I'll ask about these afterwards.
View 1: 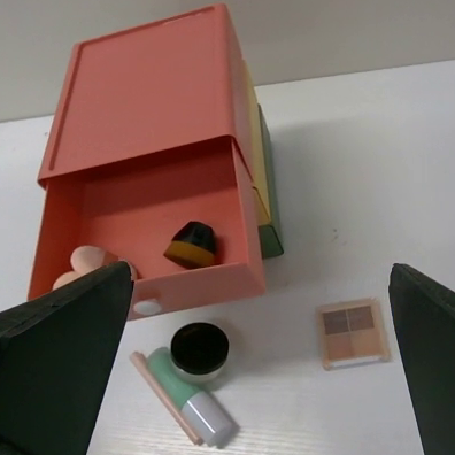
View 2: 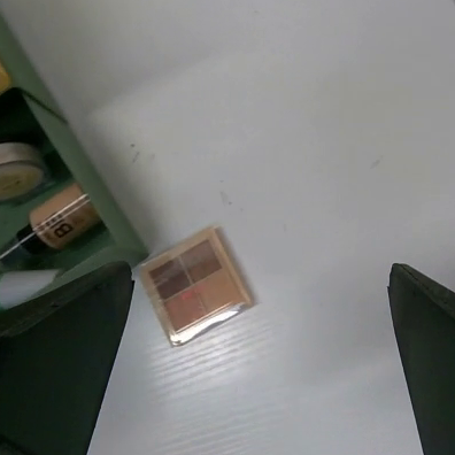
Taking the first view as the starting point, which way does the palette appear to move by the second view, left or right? Left.
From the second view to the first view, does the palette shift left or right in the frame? Right.
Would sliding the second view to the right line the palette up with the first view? Yes.
